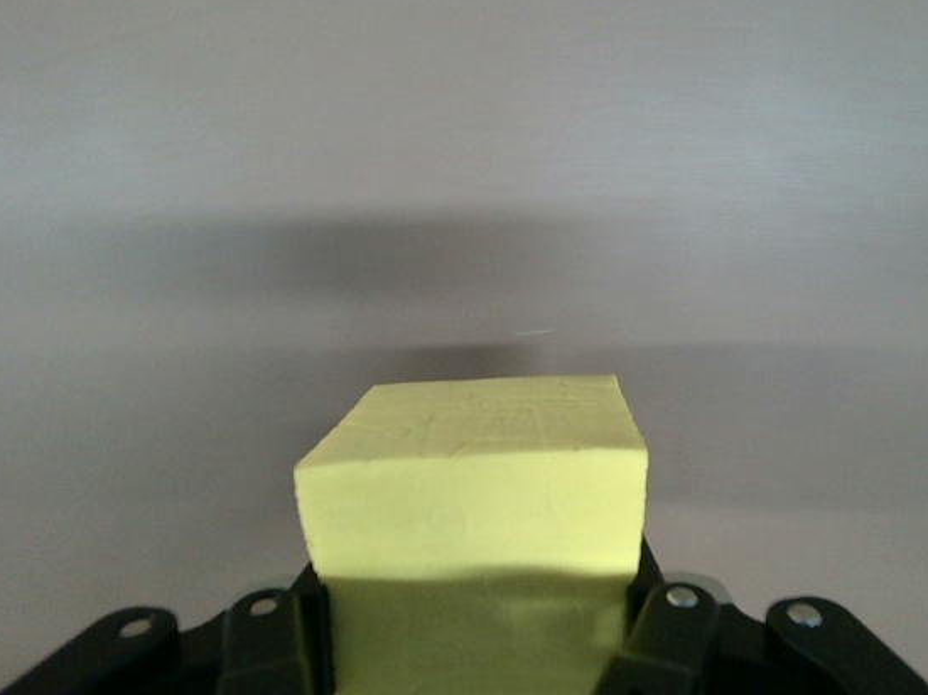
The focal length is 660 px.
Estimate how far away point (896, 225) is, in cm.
23.5
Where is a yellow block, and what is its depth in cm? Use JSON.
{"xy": [471, 508], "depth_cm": 12.0}
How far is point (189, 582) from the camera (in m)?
0.27
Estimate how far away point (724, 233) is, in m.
0.24
